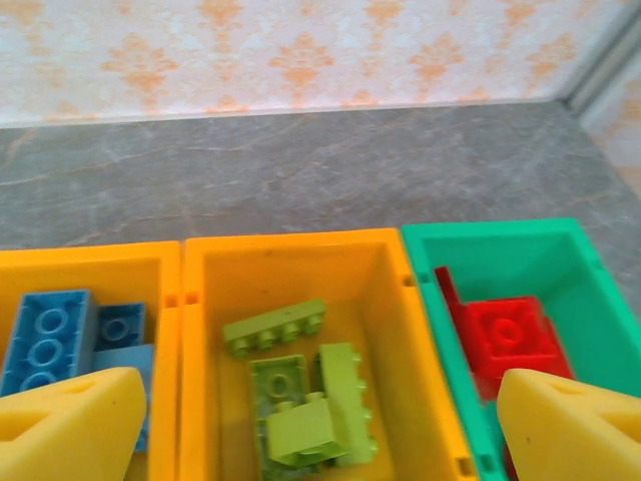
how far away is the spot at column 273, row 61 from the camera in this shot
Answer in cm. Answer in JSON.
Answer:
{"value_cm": 36.3}
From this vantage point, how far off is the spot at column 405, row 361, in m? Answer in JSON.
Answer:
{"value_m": 0.206}
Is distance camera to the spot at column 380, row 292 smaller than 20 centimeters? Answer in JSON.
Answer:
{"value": false}
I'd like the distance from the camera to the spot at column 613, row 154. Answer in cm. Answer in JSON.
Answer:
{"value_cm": 44.5}
